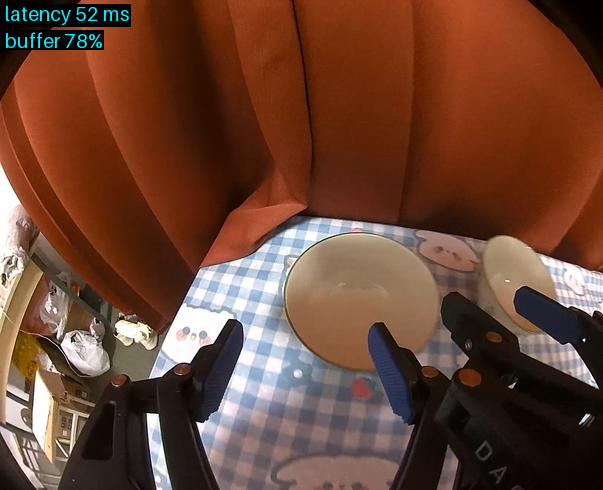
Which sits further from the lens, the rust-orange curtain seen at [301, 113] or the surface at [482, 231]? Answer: the surface at [482, 231]
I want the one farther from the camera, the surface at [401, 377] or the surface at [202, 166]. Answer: the surface at [202, 166]
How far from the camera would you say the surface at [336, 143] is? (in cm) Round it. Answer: about 21 centimeters
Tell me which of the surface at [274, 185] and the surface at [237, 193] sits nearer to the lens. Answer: the surface at [274, 185]
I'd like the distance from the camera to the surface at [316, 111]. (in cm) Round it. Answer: about 18 centimeters
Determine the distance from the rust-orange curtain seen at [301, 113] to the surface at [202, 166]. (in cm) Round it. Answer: about 17 centimeters
